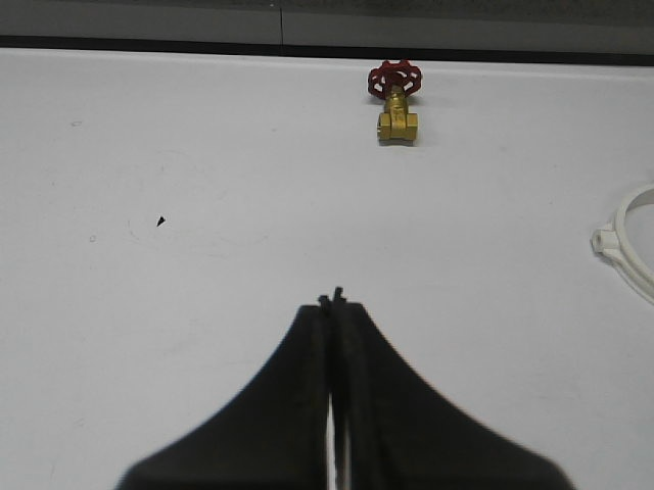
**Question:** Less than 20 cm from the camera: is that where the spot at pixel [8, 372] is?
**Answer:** No

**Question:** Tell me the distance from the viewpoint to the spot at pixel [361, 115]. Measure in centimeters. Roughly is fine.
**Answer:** It's 49 cm away.

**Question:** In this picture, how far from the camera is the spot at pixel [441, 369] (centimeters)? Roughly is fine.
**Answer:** It's about 33 cm away.

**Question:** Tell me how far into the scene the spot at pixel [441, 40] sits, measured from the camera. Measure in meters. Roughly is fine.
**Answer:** Approximately 0.55 m.

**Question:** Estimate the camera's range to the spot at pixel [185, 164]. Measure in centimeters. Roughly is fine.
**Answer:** Somewhere near 45 cm.

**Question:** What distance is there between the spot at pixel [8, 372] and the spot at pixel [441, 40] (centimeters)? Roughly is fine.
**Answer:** Looks like 49 cm.

